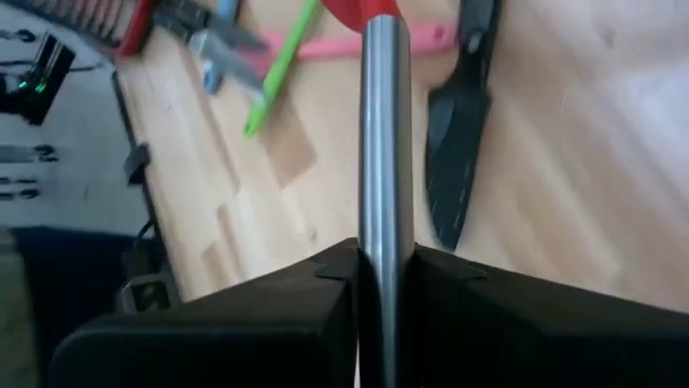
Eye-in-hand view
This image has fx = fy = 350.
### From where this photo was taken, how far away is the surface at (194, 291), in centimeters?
36.0 centimeters

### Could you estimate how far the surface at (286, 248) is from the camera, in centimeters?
28.5 centimeters

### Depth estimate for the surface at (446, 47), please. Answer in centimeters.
20.6 centimeters

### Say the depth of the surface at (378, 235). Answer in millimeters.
80 millimeters

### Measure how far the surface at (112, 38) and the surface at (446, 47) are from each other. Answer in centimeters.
38.9 centimeters

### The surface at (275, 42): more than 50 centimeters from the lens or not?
no

